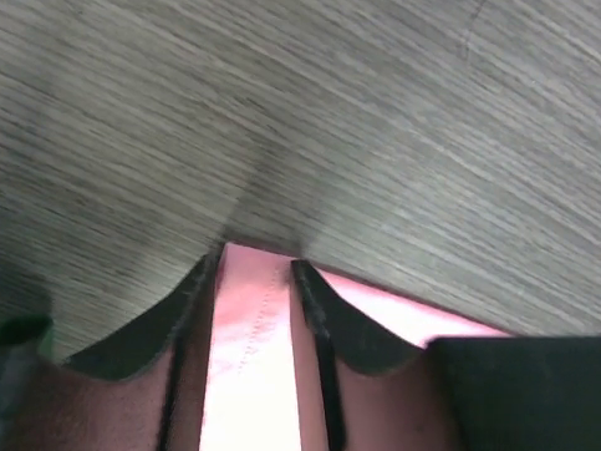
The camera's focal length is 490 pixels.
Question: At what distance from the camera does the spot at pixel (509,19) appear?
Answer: 0.13 meters

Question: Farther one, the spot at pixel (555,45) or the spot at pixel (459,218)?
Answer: the spot at pixel (459,218)

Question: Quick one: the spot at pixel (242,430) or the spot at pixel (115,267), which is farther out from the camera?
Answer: the spot at pixel (242,430)

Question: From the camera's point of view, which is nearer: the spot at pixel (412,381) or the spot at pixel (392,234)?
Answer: the spot at pixel (412,381)

